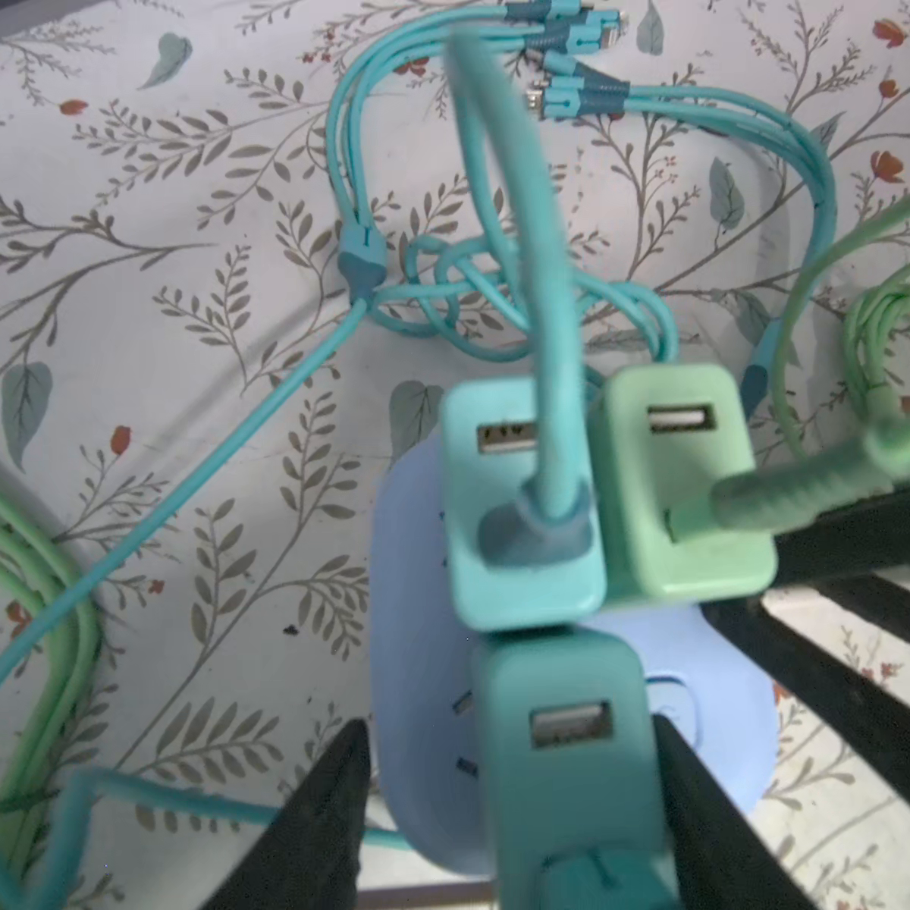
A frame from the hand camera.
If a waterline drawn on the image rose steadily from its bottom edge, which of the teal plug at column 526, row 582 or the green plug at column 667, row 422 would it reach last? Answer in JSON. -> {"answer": "the green plug"}
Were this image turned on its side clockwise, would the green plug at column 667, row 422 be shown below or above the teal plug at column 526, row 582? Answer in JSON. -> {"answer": "below"}
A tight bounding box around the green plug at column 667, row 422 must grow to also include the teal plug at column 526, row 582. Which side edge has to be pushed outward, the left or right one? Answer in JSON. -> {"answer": "left"}
